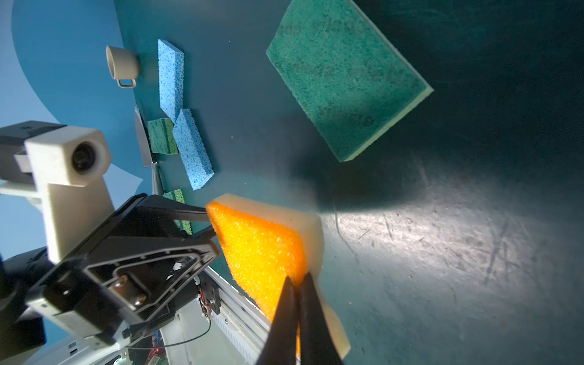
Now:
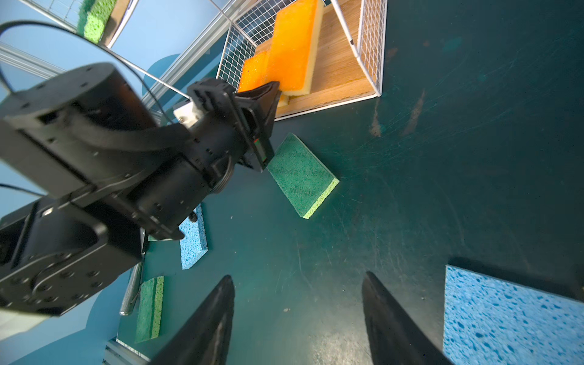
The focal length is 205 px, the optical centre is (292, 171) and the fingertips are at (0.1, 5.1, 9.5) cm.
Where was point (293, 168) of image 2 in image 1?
[323, 62]
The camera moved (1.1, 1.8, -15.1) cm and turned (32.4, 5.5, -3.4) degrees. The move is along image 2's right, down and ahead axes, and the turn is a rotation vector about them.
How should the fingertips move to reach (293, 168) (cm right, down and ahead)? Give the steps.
Same point in image 1: (323, 62)
Lens distortion: small
Corrected for the turn = (323, 62) rotated by (-32.4, -5.5, 3.4) degrees = (303, 188)
Disparity in y = 188 - 168 = 20 px
Pixels from centre = 188 - 171 = 17 px
Depth = (focal length · move down - pixels from centre · move ahead) / disparity = (205 · 1.8 - 17 · (-15.1)) / 20 = (369 - (-256.7)) / 20 = 625.7 / 20 = 31.3 cm
Right of the camera = (x - centre x) · depth / focal length = (293 - 292) · 31.3 / 205 = 0.2 cm
Down from the camera = (y - centre y) · depth / focal length = (168 - 171) · 31.3 / 205 = -0.5 cm
Offset = (right, down, depth) - fingertips = (0.2, -0.5, 31.3) - (0.1, 5.1, 9.5) = (0.1, -5.6, 21.8) cm
Between the fingers? no
